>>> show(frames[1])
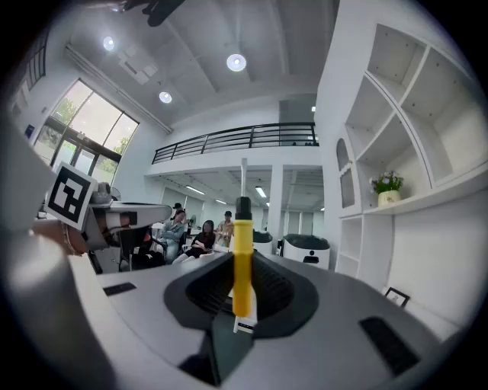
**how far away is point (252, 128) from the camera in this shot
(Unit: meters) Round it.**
Point (252, 128) is at a depth of 2.9 meters.

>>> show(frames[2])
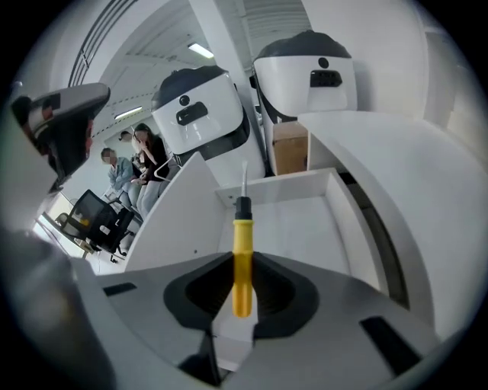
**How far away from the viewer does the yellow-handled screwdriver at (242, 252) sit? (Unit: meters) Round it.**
From the lens, the yellow-handled screwdriver at (242, 252) is about 0.1 meters away.

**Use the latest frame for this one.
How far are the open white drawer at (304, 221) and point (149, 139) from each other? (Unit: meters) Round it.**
The open white drawer at (304, 221) and point (149, 139) are 1.6 meters apart.

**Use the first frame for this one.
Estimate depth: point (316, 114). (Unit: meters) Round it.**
The distance from the camera to point (316, 114) is 2.0 meters.

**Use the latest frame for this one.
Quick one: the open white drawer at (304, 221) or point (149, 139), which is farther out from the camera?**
Comparing point (149, 139) with the open white drawer at (304, 221), the object at greater depth is point (149, 139).

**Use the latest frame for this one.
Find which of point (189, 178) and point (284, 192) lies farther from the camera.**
Of point (189, 178) and point (284, 192), the one sitting further away is point (284, 192).

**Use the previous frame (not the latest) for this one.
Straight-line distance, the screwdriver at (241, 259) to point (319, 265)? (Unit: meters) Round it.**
Measured point to point, the screwdriver at (241, 259) and point (319, 265) are 1.3 meters apart.

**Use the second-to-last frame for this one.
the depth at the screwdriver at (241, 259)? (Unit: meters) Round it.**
Looking through the camera, the screwdriver at (241, 259) is about 0.1 meters away.

